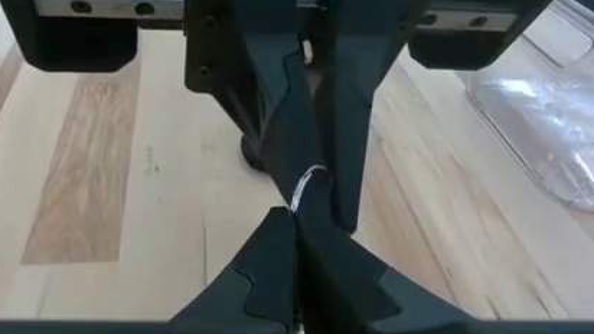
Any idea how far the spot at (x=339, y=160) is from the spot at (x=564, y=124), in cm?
30.5 cm
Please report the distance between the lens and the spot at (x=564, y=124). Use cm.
37.0 cm
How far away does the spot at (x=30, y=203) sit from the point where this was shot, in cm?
24.1 cm
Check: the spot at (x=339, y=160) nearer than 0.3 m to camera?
yes
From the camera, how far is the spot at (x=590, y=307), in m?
0.248 m
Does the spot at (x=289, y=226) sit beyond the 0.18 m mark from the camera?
no
